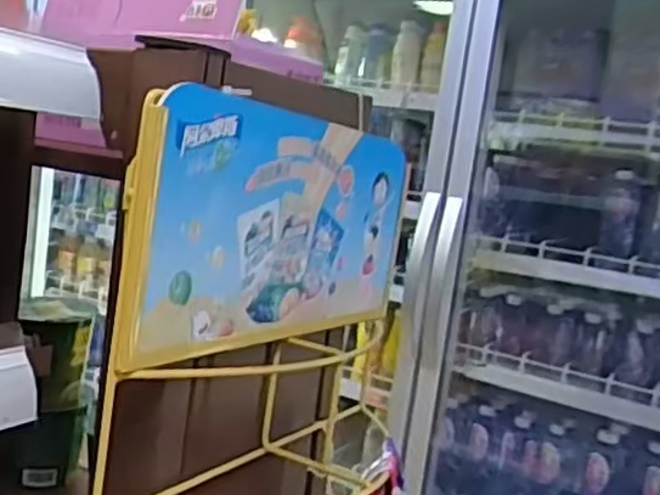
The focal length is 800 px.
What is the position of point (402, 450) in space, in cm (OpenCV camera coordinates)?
(14.9, 42.1, 170.0)

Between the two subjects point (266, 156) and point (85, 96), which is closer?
point (85, 96)

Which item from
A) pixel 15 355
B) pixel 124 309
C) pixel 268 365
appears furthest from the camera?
pixel 268 365

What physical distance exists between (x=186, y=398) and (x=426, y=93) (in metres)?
1.372

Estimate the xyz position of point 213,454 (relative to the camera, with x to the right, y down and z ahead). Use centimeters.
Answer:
(-7.7, 13.6, 52.5)

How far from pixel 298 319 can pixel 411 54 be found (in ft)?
4.381

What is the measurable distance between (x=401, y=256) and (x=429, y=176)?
0.172 metres

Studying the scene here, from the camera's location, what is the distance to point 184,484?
0.495 metres

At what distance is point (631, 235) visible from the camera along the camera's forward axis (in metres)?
1.712

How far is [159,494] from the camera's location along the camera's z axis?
469 mm

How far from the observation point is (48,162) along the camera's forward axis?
20.75 inches

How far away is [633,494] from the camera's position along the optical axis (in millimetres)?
1667

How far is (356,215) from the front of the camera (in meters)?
0.624

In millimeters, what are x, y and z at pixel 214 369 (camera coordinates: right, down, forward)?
(-72, 76, 498)

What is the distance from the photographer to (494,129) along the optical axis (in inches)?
64.72

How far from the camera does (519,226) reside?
5.927 ft

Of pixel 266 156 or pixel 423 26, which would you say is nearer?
pixel 266 156

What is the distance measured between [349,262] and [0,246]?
25.8cm

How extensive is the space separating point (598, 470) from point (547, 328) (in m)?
0.296

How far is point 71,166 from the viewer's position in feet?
1.723

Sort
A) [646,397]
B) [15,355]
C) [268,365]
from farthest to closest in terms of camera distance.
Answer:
[646,397] → [268,365] → [15,355]

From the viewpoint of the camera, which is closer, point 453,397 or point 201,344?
point 201,344

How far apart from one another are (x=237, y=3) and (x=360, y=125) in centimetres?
14.1
